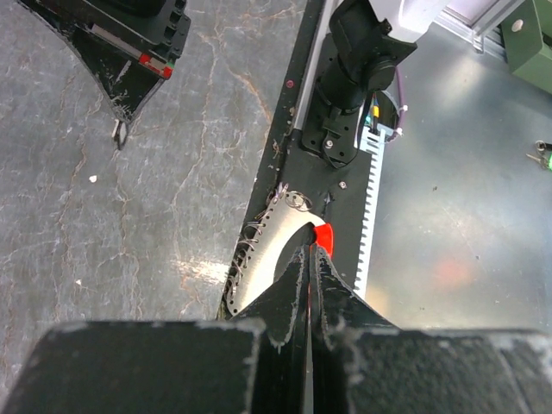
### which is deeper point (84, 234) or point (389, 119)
Point (389, 119).

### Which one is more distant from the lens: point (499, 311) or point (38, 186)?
Point (499, 311).

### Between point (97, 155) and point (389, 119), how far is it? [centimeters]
37.2cm.

